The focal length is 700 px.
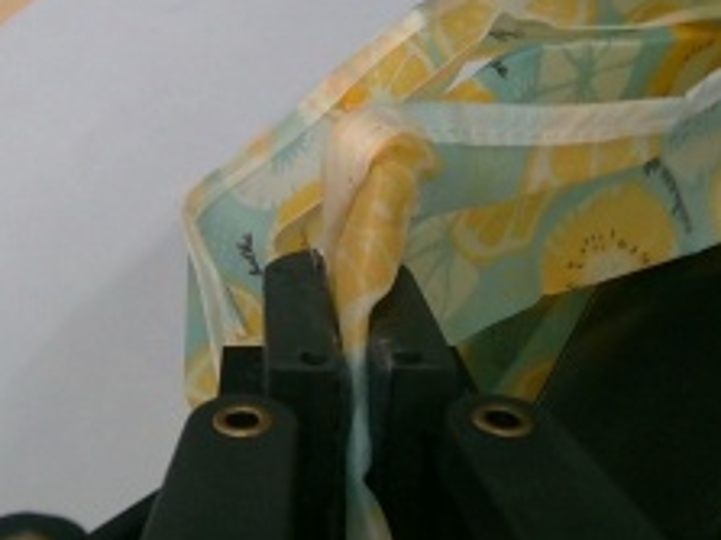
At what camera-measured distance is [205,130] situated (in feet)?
1.059

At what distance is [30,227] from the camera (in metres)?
0.285

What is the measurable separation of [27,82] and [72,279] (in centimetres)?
13.5

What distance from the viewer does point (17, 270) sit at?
0.272m

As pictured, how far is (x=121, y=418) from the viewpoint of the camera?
238 millimetres

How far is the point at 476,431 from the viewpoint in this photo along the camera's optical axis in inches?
2.78

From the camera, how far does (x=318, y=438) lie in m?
0.080

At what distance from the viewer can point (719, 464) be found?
0.186 metres

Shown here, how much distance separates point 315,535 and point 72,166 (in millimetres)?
270

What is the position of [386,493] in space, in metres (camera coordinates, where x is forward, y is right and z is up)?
(0.081, 0.003, -0.025)

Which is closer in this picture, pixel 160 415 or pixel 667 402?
pixel 667 402

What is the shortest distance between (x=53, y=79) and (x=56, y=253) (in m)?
0.116

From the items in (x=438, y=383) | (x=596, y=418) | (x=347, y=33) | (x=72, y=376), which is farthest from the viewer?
(x=347, y=33)

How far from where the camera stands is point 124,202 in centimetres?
29.6

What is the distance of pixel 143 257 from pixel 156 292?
0.062ft

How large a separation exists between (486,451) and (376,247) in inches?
1.45

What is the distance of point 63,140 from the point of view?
0.317 metres

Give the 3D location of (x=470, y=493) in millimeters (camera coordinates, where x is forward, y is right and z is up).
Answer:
(65, 10, -20)

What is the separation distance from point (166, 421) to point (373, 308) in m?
0.168

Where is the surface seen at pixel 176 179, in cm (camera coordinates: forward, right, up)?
(30.4, -8.2, 4.0)

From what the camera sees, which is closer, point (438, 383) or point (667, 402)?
point (438, 383)

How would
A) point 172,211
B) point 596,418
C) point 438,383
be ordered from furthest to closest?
point 172,211 → point 596,418 → point 438,383

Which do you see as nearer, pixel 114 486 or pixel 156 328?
pixel 114 486
